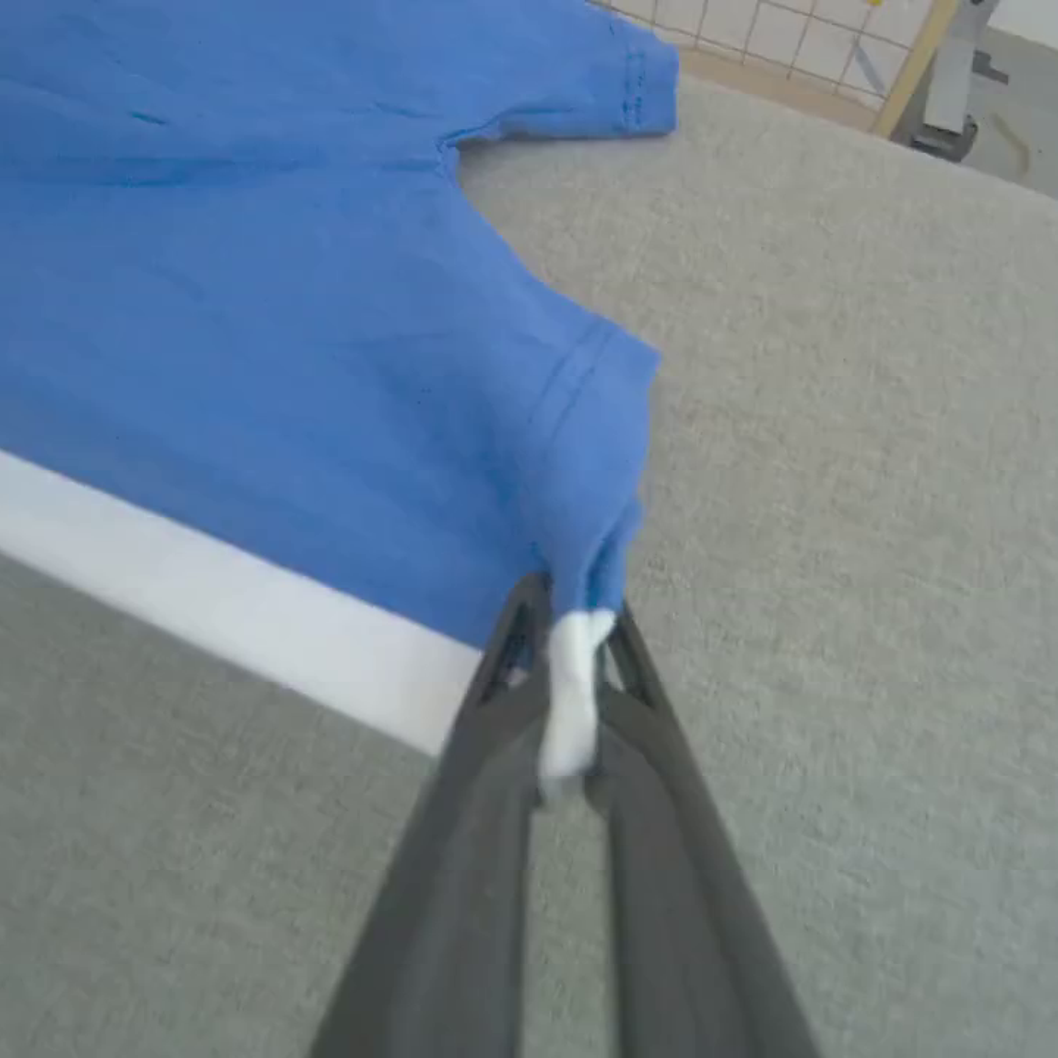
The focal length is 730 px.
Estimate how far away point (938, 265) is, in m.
0.249
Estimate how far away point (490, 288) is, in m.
0.198
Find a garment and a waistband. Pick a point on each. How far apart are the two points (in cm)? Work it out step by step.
Garment: pixel (185, 296), depth ≈ 20.8 cm
Waistband: pixel (112, 550), depth ≈ 18.5 cm
Difference in the image plane ≈ 7.3 cm
Depth difference = 20.8 - 18.5 = 2.3 cm
Straight-line distance = √(difference in the image plane² + depth difference²) = √(7.3² + 2.3²) = 7.7 cm
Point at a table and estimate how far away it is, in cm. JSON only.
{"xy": [994, 588], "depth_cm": 19.7}
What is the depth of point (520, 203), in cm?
24.6
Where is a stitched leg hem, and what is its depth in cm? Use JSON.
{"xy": [634, 88], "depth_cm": 26.0}
